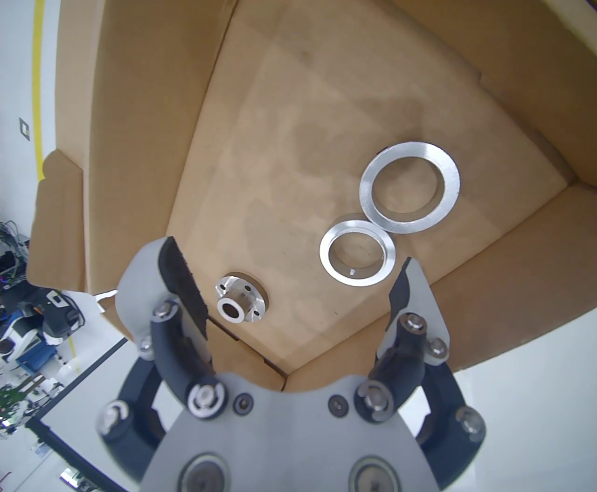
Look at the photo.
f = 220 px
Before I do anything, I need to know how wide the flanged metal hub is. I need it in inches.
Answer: 1.8 inches
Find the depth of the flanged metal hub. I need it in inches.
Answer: 7.9 inches
